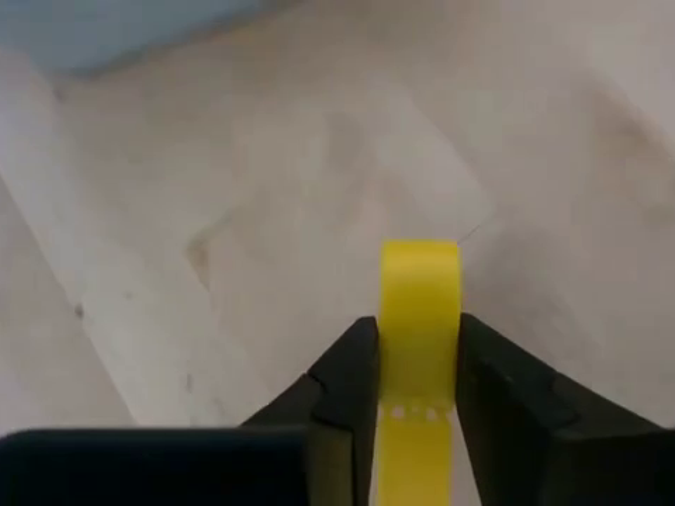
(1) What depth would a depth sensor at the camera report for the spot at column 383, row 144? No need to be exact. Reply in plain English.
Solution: Close to 150 millimeters.
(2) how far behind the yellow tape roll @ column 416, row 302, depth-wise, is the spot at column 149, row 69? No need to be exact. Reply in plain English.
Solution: It's 79 millimeters deeper.
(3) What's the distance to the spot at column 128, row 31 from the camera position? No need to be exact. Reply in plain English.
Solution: Depth: 164 millimeters.
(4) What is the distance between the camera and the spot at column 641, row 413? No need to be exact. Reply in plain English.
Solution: 120 millimeters.
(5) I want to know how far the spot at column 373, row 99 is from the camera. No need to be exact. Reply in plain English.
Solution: That's 153 millimeters.
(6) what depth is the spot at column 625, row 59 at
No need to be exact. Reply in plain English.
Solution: 134 millimeters, roughly.
